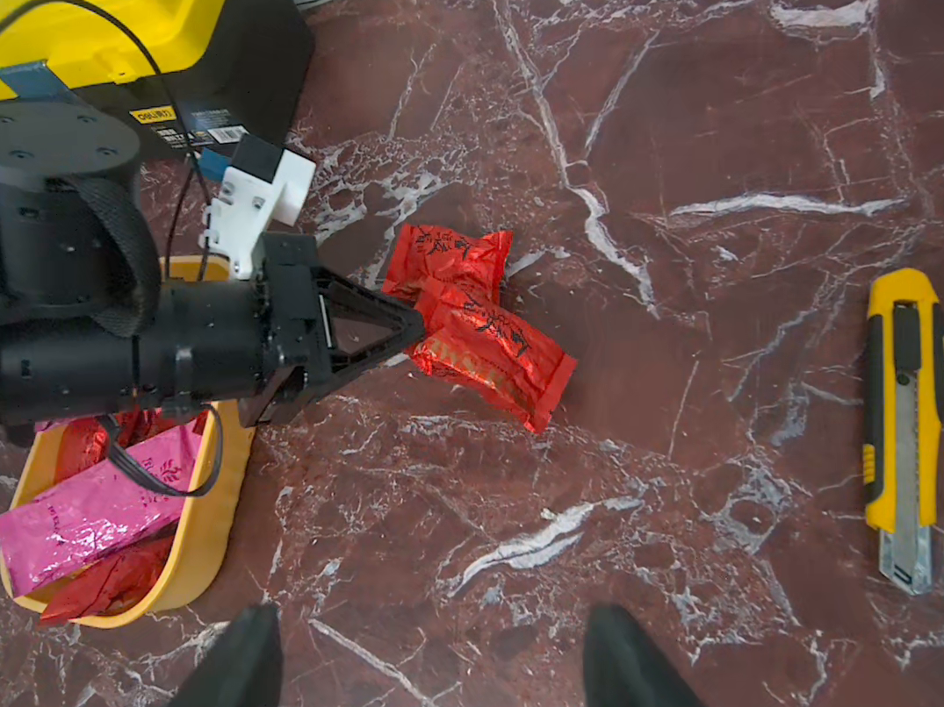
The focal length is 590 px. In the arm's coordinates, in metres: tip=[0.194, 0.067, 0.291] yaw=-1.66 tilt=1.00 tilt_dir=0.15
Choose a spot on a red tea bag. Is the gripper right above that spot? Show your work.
Red tea bag: pixel (434, 253)
Where the gripper would land: (606, 643)
Error right in the image ≈ -0.088 m
Error up in the image ≈ 0.231 m
Image right, in the arm's axes = (cos(yaw), sin(yaw)) = (cos(-1.66), sin(-1.66)) = (-0.089, -0.996)
Image up, in the arm's axes = (-sin(yaw), cos(yaw)) = (0.996, -0.089)
Move = error right * image right + error up * image up = -0.088 * (-0.089, -0.996) + 0.231 * (0.996, -0.089) = (0.238, 0.067) m
New position = tip + move = (0.194, 0.067) + (0.238, 0.067) = (0.432, 0.134) m
Length of the move = sqrt(0.238^2 + 0.067^2) = 0.247 m
Lined up (within 0.02 m)? 0.247 >= 0.02, so no
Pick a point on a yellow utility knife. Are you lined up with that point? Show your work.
Yellow utility knife: pixel (908, 344)
Where the gripper would land: (606, 643)
Error right in the image ≈ 0.175 m
Error up in the image ≈ 0.133 m
Image right, in the arm's axes = (cos(yaw), sin(yaw)) = (cos(-1.66), sin(-1.66)) = (-0.089, -0.996)
Image up, in the arm's axes = (-sin(yaw), cos(yaw)) = (0.996, -0.089)
Move = error right * image right + error up * image up = 0.175 * (-0.089, -0.996) + 0.133 * (0.996, -0.089) = (0.117, -0.186) m
New position = tip + move = (0.194, 0.067) + (0.117, -0.186) = (0.311, -0.119) m
Length of the move = sqrt(0.117^2 + (-0.186)^2) = 0.220 m
Lined up (within 0.02 m)? 0.220 >= 0.02, so no
